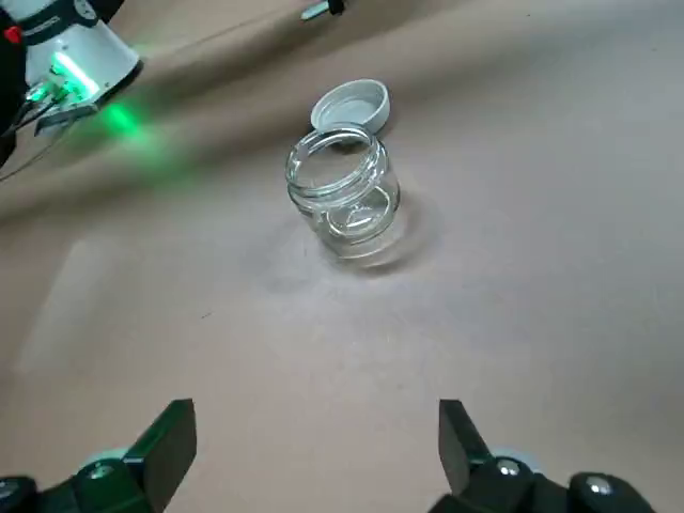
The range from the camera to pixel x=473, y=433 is 12 centimetres.
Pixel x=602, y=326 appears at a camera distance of 24 centimetres.
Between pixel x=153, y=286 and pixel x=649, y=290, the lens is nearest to pixel x=649, y=290.
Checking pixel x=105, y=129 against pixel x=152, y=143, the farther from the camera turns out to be pixel x=105, y=129.
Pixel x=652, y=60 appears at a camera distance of 35 centimetres.
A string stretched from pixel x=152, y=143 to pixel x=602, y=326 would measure 59 centimetres.
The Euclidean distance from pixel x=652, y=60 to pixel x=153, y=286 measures 49 centimetres.
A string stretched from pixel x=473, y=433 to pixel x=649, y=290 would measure 20 centimetres.
